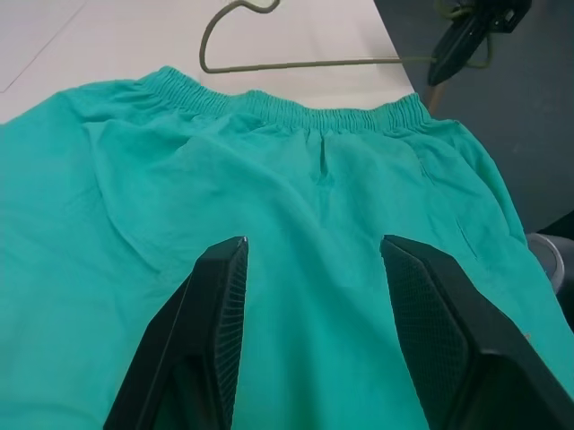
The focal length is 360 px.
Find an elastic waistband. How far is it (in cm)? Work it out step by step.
Location: (168, 82)
Opposite edges: (147, 88), (430, 119)
Size in the image = √((430 − 147)² + (119 − 88)²) = 285 px
True size ≈ 22.6 cm
Depth = focal length × true size / size in the image = 360 × 22.6 / 285 = 28.5 cm
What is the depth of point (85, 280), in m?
0.184
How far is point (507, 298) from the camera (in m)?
0.193
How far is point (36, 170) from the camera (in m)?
0.233
